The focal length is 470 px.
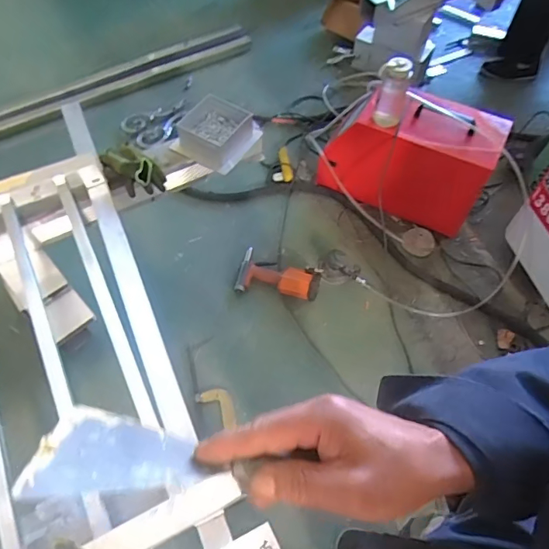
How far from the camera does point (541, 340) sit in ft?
4.610

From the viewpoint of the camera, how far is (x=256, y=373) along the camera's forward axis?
143.6cm

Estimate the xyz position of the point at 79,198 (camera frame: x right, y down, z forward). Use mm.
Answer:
(-492, -191, 1179)

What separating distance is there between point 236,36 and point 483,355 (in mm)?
1603

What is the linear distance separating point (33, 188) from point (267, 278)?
727 millimetres

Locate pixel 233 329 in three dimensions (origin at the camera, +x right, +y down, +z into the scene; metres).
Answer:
(-0.127, 0.173, 1.459)

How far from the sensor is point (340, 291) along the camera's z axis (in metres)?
1.534

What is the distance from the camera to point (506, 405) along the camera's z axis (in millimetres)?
314

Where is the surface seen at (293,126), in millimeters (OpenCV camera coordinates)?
(82, -634, 2007)

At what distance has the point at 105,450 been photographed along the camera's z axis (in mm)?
309

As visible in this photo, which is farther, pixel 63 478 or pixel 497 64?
pixel 497 64

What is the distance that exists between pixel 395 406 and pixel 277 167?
4.981 ft

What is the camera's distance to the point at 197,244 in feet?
5.347

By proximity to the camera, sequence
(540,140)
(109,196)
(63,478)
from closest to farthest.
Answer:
(63,478) → (109,196) → (540,140)

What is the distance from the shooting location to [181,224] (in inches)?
62.42

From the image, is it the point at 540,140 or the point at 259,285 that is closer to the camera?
the point at 259,285

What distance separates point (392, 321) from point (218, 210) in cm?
70.9

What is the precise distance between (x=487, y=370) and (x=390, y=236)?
1.230m

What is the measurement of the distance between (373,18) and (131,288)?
165.8 centimetres

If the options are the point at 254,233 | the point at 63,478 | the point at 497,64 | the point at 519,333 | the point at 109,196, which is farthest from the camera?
the point at 497,64

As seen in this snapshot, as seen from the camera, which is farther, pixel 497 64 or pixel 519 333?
pixel 497 64

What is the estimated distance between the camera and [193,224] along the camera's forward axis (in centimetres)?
160.2

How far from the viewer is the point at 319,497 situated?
0.276 meters
